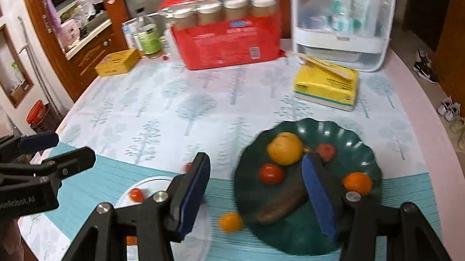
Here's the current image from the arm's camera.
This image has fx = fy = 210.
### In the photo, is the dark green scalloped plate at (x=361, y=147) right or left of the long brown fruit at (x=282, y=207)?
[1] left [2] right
[2] right

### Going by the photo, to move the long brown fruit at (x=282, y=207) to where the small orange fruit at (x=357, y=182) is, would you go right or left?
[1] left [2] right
[2] right

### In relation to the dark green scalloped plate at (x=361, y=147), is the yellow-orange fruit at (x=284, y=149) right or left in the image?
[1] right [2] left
[2] left

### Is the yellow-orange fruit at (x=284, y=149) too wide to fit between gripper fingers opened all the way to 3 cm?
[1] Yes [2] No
[1] Yes

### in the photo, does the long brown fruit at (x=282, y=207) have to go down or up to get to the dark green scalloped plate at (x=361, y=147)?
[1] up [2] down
[1] up

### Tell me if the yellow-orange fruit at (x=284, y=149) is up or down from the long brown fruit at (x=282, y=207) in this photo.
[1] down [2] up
[2] up

